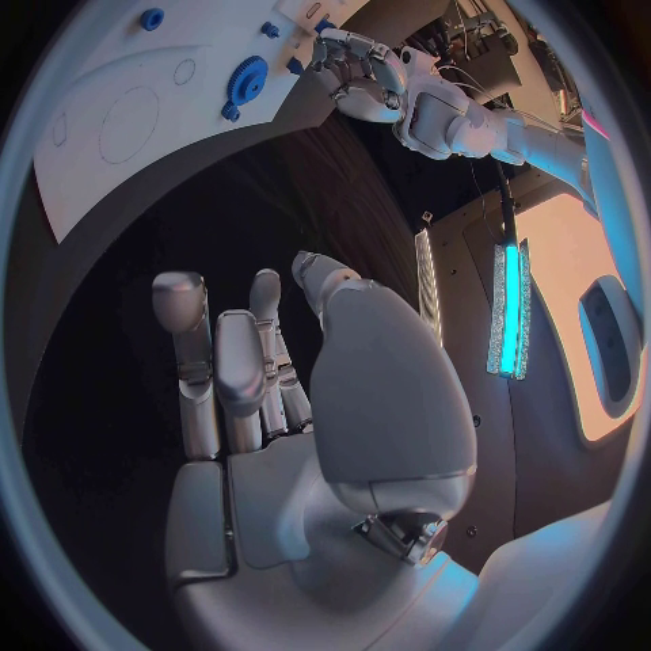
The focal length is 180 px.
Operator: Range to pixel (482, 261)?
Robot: About 148.0 cm from the camera.
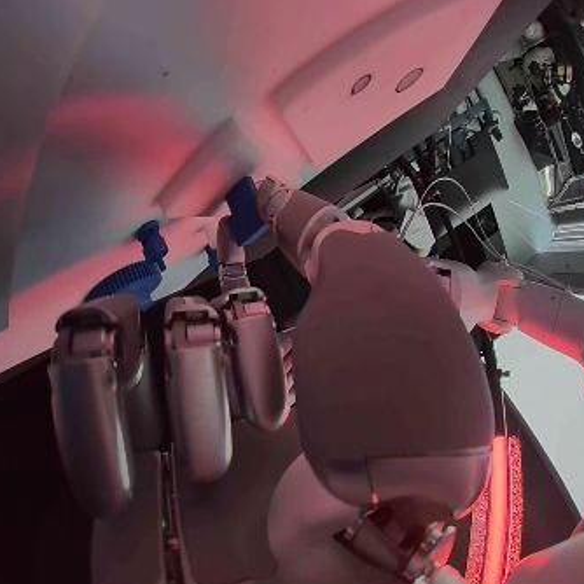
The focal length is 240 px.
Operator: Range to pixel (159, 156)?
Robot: About 7.6 cm from the camera.
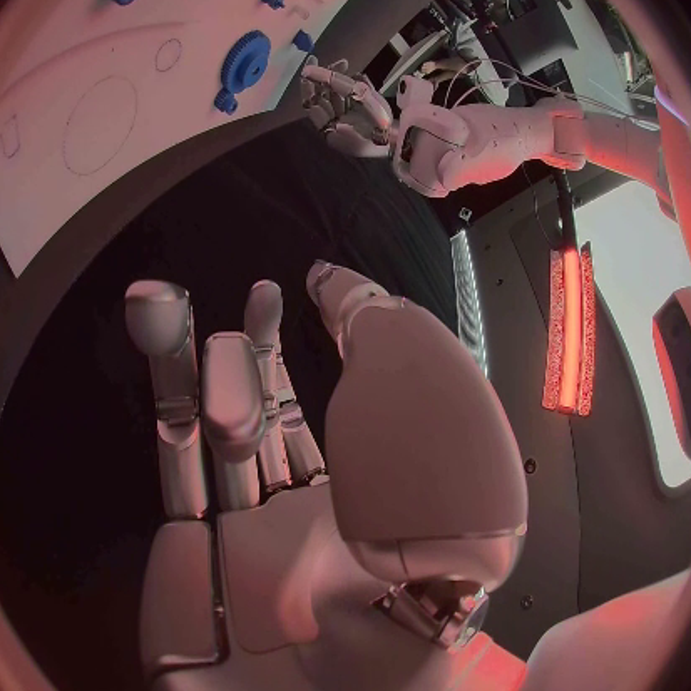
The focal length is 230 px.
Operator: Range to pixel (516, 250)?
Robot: About 181.2 cm from the camera.
